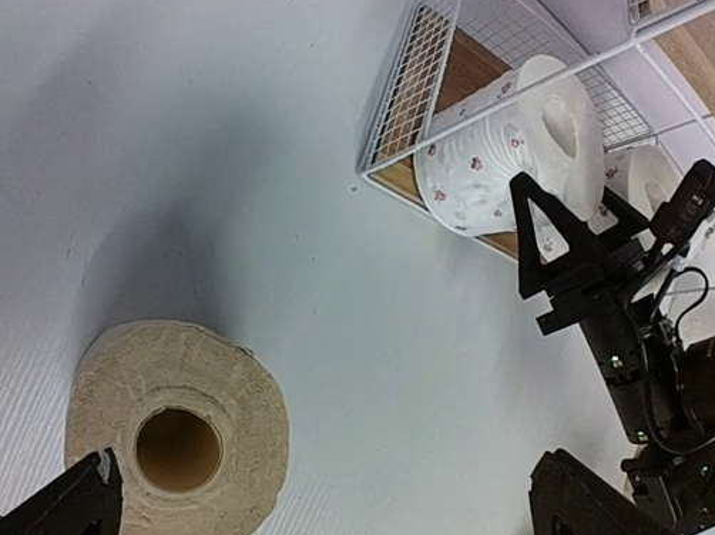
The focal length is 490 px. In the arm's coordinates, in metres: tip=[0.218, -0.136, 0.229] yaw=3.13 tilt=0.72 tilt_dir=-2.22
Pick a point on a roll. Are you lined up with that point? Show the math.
Roll: at (191, 416)
Where the gripper would land if lowered vertically: (198, 387)
Error right in the image: about -0.001 m
Error up in the image: about -0.017 m
Image right, in the arm's axes = (cos(yaw), sin(yaw)) = (cos(3.13), sin(3.13)) = (-1.000, 0.012)
Image up, in the arm's axes = (-sin(yaw), cos(yaw)) = (-0.012, -1.000)
Move = error right * image right + error up * image up = -0.001 * (-1.000, 0.012) + (-0.017) * (-0.012, -1.000) = (0.001, 0.017) m
Goal = tip + move = (0.218, -0.136) + (0.001, 0.017) = (0.219, -0.119) m
Length of the move = sqrt(0.001^2 + 0.017^2) = 0.017 m
Lined up (within 0.02 m)? 0.017 < 0.02, so yes
